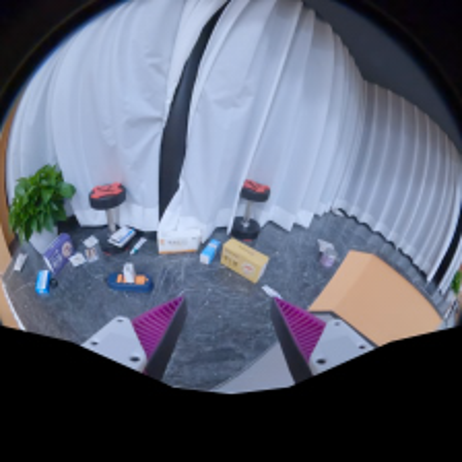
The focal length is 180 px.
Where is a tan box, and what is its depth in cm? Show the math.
Location: (250, 262)
Endpoints: (224, 249), (262, 270)
Size in the image = √((262 - 224)² + (270 - 249)²) = 43 px
Physical size ≈ 16.7 cm
Depth = focal length · physical size / size in the image = 180 · 16.7 / 43 = 69.9 cm
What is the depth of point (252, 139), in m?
0.632
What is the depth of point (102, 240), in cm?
62.6
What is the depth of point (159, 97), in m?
0.426
